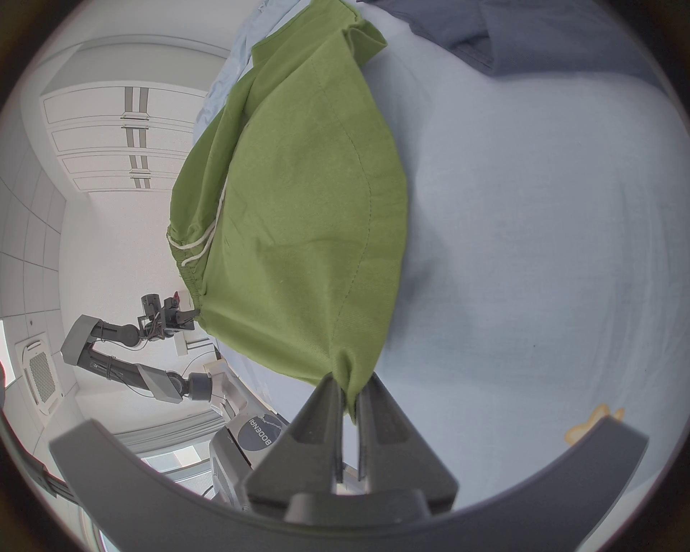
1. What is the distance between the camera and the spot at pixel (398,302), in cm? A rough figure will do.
It's 9 cm away.
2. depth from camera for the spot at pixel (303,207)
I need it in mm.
120 mm or so.
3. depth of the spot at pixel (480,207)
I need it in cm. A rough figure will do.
Approximately 6 cm.
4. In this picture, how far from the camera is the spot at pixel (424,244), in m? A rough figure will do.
Roughly 0.08 m.
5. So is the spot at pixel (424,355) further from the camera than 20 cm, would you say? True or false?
False
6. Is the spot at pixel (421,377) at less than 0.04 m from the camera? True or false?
False
